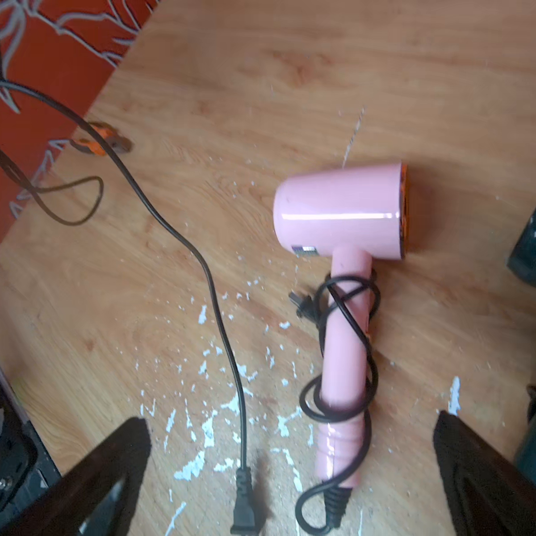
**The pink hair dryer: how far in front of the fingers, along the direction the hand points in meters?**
0.172 m

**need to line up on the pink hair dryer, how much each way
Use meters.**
right: 0.035 m; up: 0.012 m

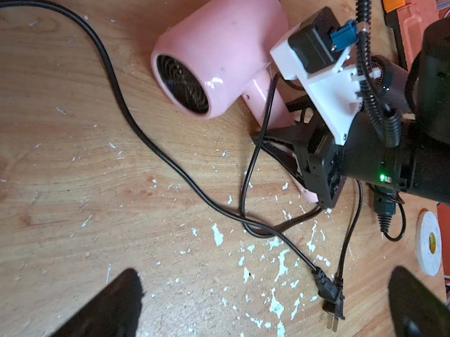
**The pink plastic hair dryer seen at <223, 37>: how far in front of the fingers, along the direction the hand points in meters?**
0.144 m

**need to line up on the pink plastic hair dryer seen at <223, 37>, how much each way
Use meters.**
left: 0.029 m; up: 0.057 m

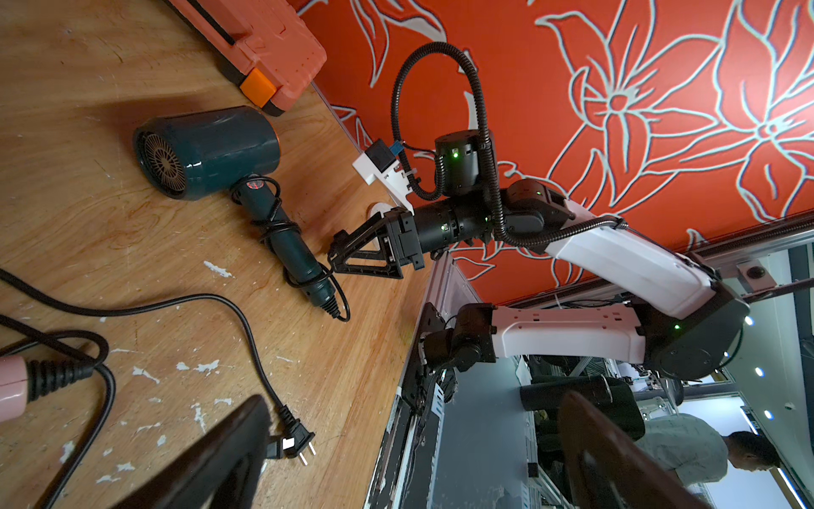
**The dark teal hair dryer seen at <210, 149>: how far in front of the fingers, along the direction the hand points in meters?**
0.219 m

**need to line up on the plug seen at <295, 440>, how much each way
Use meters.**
left: 0.118 m; down: 0.206 m

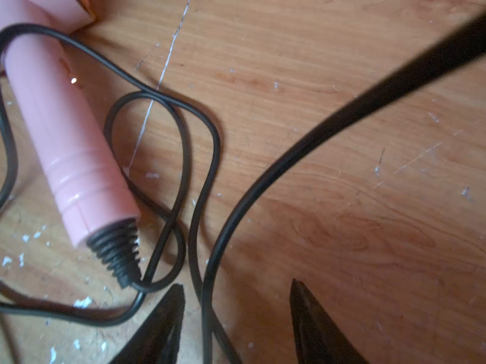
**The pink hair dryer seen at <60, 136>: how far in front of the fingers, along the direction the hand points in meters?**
0.047 m

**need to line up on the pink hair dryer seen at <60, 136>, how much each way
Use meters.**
left: 0.099 m; up: 0.057 m

